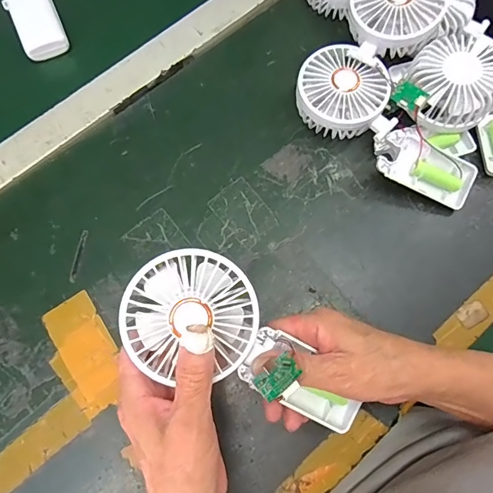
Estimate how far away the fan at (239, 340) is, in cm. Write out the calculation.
Opposite edges: (119, 337), (361, 404)
Real size ≈ 17.0 cm
Size in pixels = sqrt((361 - 119)^2 + (404 - 337)^2) = 251 px
Focal length ≈ 410 px
Distance from the camera = focal length * real size / size in pixels = 410 * 17.0 / 251 = 27.8 cm
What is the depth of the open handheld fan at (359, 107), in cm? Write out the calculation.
Opposite edges: (301, 66), (476, 178)
Real size ≈ 20.3 cm
Size in pixels = sqrt((476 - 301)^2 + (178 - 66)^2) = 208 px
Distance from the camera = focal length * real size / size in pixels = 410 * 20.3 / 208 = 40.0 cm
